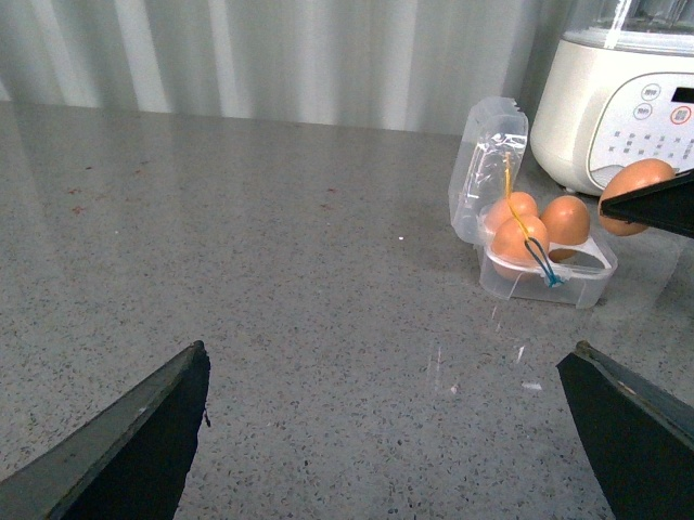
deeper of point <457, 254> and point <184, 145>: point <184, 145>
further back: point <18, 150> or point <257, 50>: point <257, 50>
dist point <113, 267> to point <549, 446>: 341 millimeters
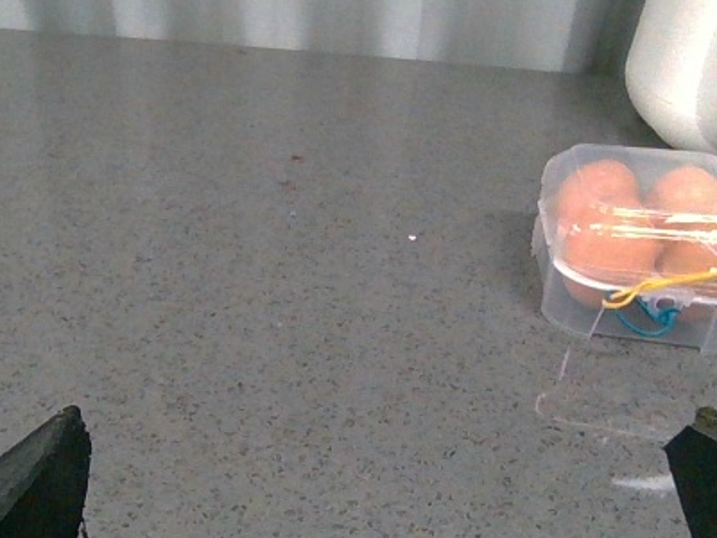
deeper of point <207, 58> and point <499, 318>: point <207, 58>
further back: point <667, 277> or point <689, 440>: point <667, 277>
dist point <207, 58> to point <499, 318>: 483 millimeters
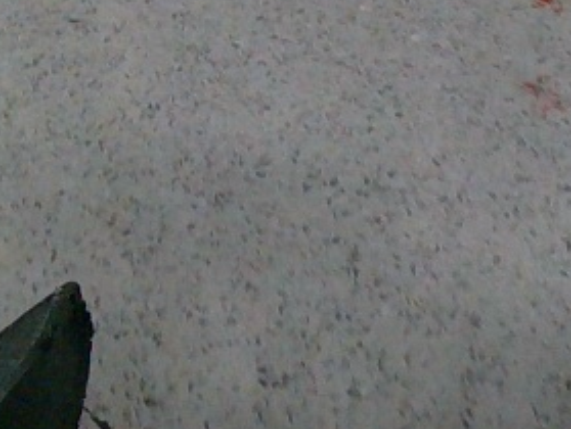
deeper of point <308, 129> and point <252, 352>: point <308, 129>
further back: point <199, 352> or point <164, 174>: point <164, 174>
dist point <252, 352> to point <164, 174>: 67 millimeters
